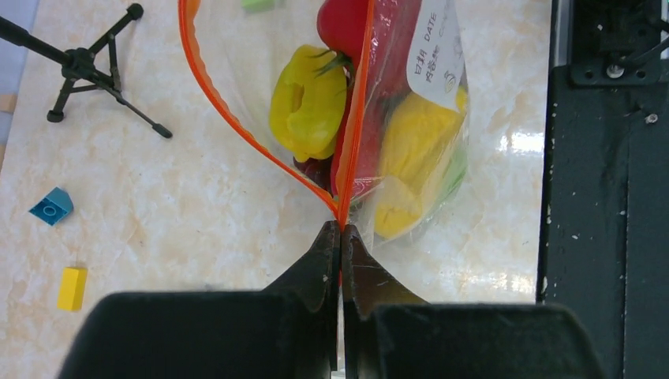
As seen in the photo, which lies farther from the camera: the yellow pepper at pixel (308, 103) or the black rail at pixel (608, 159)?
the black rail

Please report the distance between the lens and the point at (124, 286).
~41.3 centimeters

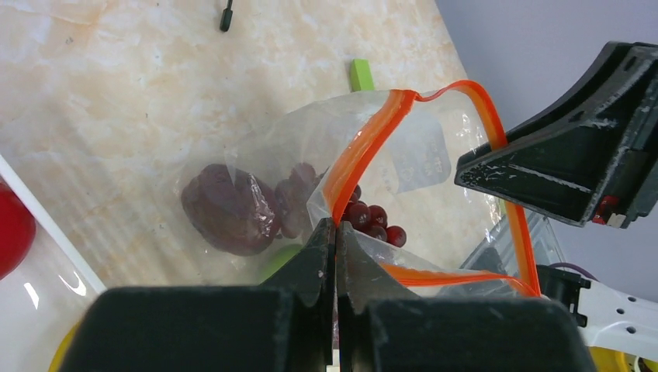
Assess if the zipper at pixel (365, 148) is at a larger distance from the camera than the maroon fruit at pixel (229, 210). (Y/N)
N

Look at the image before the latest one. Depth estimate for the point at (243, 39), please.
~42.0 centimeters

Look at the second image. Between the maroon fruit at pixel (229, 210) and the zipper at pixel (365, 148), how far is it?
~20.4 centimeters

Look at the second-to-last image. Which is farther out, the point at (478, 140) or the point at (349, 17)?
the point at (478, 140)

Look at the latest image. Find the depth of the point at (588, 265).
~67.6 centimeters

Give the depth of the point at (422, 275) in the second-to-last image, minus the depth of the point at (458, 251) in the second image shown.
-19.0 centimeters

